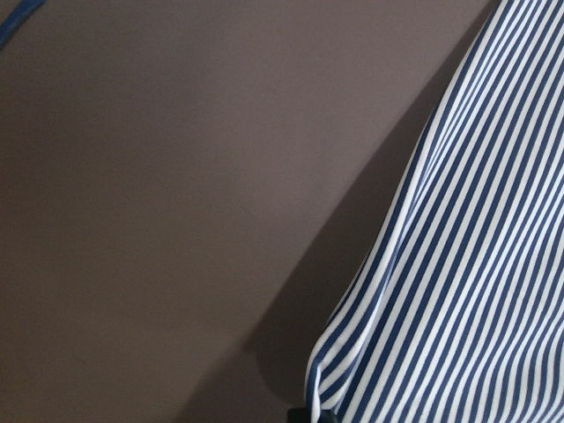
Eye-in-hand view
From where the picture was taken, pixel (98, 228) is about 207 mm away.
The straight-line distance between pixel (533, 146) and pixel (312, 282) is 147 mm.
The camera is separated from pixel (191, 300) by 207 mm.
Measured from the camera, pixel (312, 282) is 214 mm away.
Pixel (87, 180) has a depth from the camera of 209 mm.
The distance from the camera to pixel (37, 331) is 198 mm.
